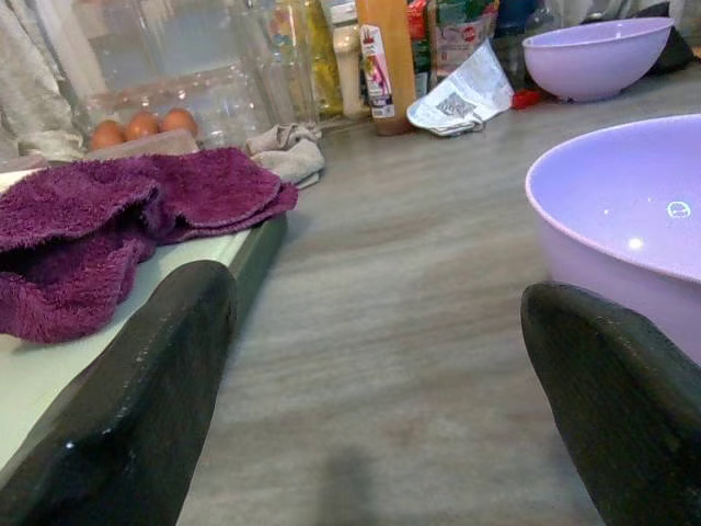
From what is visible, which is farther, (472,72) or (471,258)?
(472,72)

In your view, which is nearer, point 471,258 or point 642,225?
point 642,225

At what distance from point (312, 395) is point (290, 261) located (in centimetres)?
12.3

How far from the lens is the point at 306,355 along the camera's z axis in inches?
8.40

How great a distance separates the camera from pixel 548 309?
0.291ft

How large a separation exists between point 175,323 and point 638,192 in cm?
20.9

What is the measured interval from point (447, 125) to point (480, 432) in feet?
1.233

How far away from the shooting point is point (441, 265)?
0.842ft

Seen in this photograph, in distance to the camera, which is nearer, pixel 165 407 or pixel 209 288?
pixel 165 407

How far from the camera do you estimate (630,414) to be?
2.55 inches

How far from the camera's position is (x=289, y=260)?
299mm

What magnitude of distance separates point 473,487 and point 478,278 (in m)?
0.117

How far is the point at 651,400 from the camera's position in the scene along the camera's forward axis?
0.061 metres

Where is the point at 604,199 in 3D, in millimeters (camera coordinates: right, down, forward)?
(113, -28, 201)

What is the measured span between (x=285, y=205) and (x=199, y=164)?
76 mm

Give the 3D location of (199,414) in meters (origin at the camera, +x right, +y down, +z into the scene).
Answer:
(-0.028, 0.027, 0.080)

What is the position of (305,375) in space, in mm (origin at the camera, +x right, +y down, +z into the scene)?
(-22, 51, 203)

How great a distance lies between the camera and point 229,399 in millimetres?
199

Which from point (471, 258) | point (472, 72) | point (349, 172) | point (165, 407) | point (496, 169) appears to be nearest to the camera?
point (165, 407)

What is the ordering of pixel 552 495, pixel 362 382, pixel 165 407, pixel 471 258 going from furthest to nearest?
pixel 471 258 > pixel 362 382 > pixel 552 495 > pixel 165 407

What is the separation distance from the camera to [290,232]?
334 mm

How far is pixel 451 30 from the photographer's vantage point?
496 millimetres

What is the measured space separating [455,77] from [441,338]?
402mm
